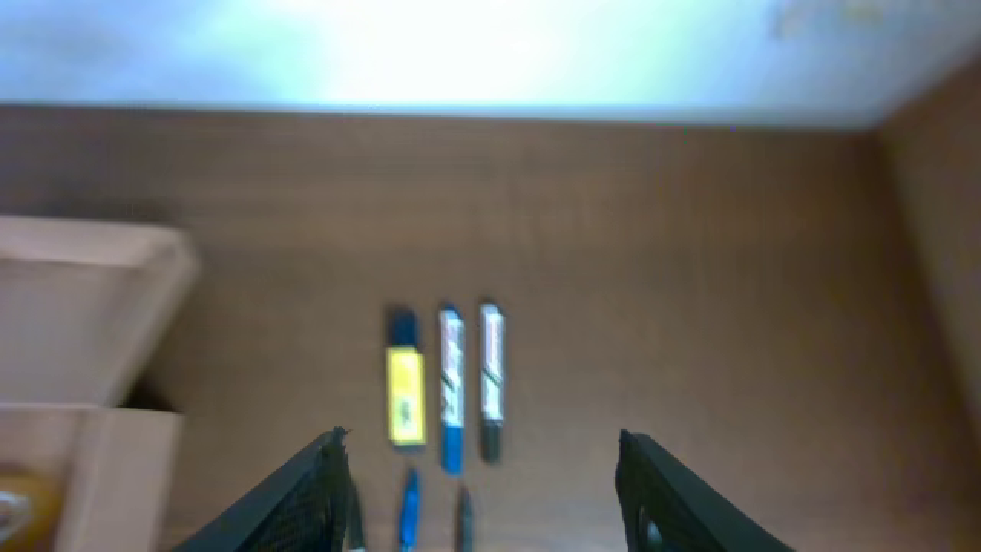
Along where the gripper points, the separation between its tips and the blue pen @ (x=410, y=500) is 21.6 cm.
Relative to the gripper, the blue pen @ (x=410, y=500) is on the left.
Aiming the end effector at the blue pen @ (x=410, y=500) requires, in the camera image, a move down.
